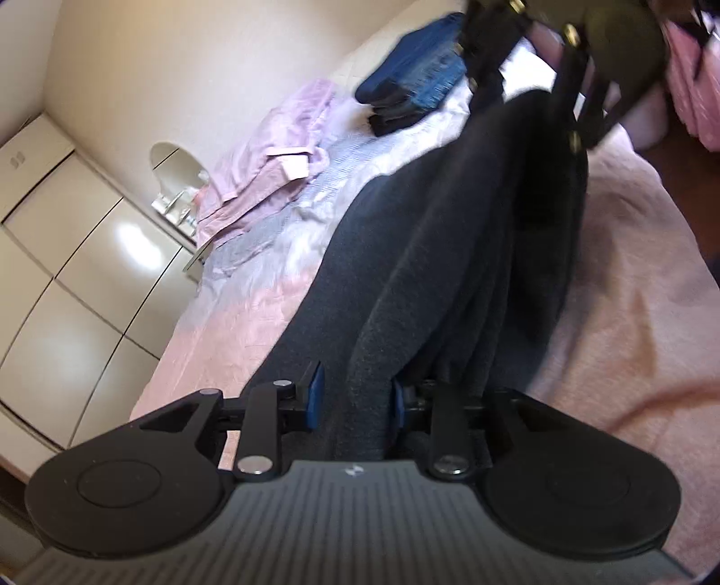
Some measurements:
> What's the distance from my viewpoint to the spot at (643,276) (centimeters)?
Around 14.2 centimeters.
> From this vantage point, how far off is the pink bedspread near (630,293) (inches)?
The depth is 5.7 inches.
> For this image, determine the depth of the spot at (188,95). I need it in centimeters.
136.6 centimeters or so.
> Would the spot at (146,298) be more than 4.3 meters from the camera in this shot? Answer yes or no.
no
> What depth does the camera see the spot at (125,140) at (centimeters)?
164.3 centimeters or so.
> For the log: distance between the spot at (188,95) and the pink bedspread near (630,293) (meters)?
I'd say 1.902 meters.
